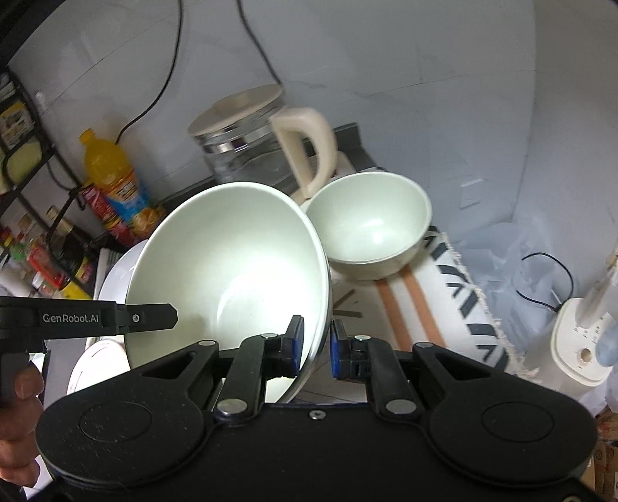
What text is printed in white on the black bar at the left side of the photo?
GenRobot.AI

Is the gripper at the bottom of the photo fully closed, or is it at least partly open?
At least partly open

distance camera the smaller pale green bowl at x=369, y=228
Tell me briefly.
Roughly 403mm from the viewpoint.

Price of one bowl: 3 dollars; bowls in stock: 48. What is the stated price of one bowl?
3 dollars

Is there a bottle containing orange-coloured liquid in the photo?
Yes, there is.

